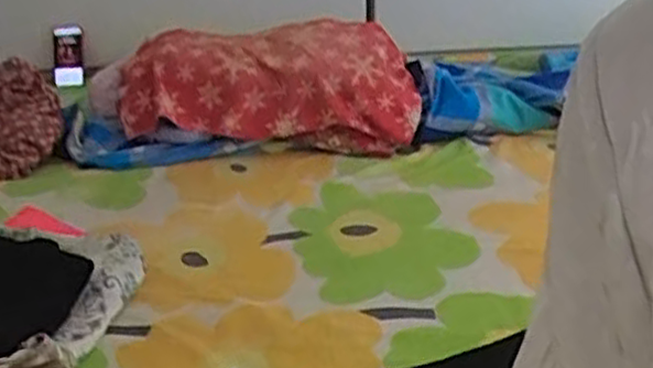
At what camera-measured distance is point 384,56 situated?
1.595m

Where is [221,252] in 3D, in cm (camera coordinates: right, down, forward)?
(-16.2, 10.7, 118.7)

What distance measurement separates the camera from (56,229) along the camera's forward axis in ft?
3.728

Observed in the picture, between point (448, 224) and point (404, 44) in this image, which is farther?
point (404, 44)

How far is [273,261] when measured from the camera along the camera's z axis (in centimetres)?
115.3

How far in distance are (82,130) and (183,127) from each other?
0.237m

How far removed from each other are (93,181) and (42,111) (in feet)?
0.779

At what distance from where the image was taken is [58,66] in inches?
79.51

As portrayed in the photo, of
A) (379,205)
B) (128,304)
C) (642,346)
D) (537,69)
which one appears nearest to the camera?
(642,346)

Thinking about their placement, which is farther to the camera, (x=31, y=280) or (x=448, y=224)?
(x=448, y=224)

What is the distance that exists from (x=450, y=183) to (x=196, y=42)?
606 millimetres

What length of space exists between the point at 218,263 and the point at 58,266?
0.751 feet

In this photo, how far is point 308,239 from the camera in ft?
3.946

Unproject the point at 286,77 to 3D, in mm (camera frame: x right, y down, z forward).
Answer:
(-77, -207, 1506)

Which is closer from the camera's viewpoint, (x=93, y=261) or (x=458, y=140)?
(x=93, y=261)

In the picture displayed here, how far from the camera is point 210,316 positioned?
3.377 ft

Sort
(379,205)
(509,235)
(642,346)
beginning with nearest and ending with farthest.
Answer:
1. (642,346)
2. (509,235)
3. (379,205)

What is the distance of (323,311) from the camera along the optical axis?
1.027 metres

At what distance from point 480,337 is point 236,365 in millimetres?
297

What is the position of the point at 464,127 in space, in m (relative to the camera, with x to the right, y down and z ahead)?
(0.277, -0.114, 1.562)

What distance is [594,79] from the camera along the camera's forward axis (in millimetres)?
257

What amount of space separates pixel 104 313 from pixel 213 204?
39.3 cm

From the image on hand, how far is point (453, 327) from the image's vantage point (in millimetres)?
972
